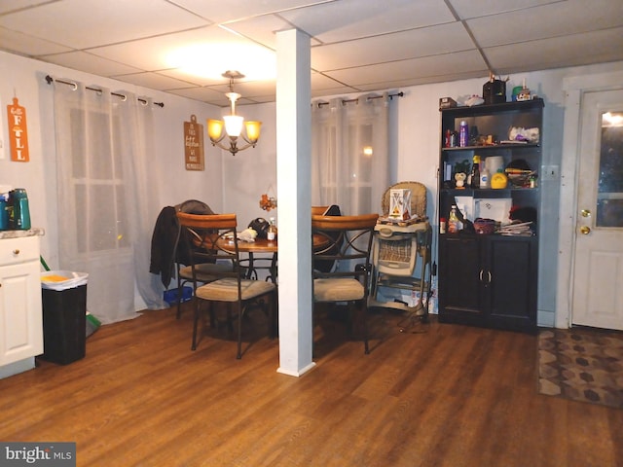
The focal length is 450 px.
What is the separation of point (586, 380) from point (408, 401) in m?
1.23

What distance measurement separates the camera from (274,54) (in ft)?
11.2

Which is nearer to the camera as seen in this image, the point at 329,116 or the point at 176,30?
the point at 176,30

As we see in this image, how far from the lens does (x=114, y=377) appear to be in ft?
9.73

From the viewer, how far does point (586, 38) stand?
9.98 feet

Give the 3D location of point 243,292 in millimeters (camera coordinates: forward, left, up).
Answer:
(3338, 505, -439)

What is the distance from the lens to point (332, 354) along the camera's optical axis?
3348 millimetres

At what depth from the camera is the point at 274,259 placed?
156 inches

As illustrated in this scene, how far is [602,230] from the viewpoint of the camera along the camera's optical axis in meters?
3.85

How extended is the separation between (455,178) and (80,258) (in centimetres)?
342

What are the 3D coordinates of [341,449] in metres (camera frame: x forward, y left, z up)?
(2.13, -0.14, -1.03)

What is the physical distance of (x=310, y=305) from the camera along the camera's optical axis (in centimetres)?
307

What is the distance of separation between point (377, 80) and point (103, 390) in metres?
3.38

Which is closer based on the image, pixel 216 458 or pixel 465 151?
pixel 216 458

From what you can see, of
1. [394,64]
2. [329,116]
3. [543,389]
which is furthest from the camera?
[329,116]

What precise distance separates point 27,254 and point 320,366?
82.7 inches

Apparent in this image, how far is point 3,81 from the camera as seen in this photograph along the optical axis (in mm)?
3389

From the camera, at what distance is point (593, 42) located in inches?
123

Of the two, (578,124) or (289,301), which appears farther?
(578,124)

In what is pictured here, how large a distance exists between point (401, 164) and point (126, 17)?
2843mm

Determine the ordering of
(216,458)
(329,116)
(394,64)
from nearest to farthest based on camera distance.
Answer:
(216,458) < (394,64) < (329,116)

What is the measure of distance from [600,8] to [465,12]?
737 millimetres

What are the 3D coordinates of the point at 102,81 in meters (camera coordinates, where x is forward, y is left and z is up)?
(4.09, 1.91, 1.39)
